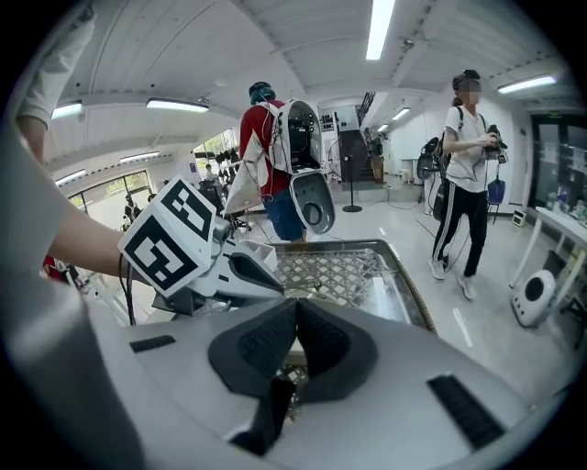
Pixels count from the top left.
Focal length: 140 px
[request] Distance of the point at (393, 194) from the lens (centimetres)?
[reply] 283.2
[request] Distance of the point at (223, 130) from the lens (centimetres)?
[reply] 339.0
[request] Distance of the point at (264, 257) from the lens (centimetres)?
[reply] 44.8
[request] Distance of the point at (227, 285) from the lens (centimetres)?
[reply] 12.7
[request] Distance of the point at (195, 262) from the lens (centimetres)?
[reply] 8.5
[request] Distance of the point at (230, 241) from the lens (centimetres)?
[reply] 18.0
